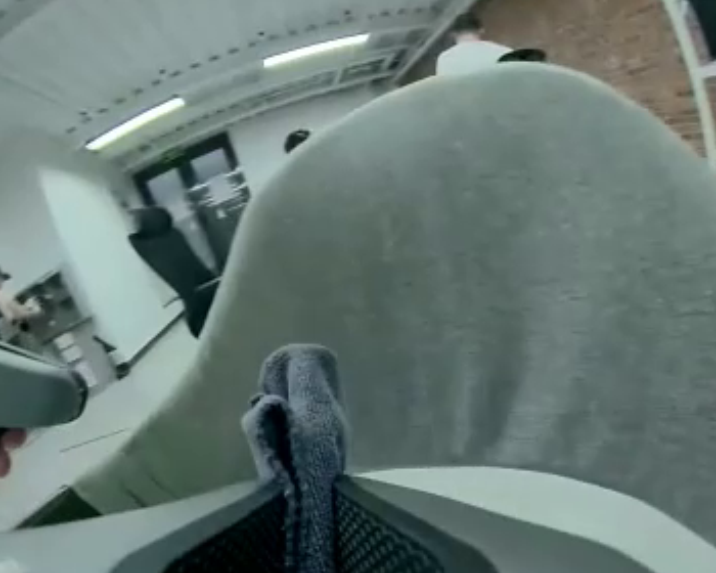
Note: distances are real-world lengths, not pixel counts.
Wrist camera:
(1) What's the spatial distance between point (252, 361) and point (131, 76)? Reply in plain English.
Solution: Between point (252, 361) and point (131, 76), the distance is 3.86 meters.
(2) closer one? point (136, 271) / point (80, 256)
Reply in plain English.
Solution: Between point (136, 271) and point (80, 256), the one more in the foreground is point (80, 256).
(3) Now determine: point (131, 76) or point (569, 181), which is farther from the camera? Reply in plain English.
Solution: From the camera's viewpoint, the farther of point (131, 76) and point (569, 181) is point (131, 76).
